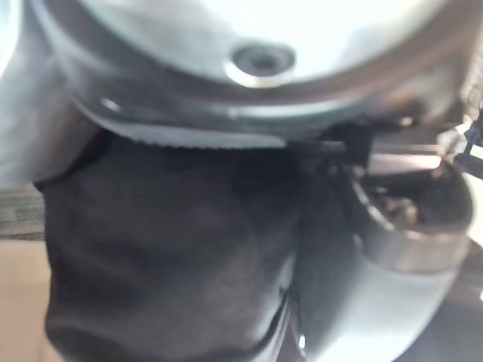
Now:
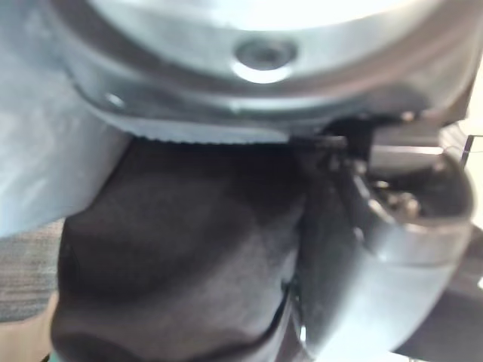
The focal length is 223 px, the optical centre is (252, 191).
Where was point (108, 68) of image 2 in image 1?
moved
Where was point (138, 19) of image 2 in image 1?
moved
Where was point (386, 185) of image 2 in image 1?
moved
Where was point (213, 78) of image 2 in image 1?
moved
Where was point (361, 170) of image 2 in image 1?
moved
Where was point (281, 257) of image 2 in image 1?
moved
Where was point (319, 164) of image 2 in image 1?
on the gripper
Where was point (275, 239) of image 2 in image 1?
moved
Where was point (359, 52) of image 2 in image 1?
moved
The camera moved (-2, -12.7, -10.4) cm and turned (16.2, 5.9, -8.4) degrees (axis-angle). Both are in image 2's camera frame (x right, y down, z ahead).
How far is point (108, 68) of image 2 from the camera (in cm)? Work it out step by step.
Same point in image 1: it moved, so can't triangulate
Estimated depth ~ 4.5 cm
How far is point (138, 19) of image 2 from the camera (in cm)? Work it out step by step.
Same point in image 1: it moved, so can't triangulate
Estimated depth ~ 4.0 cm
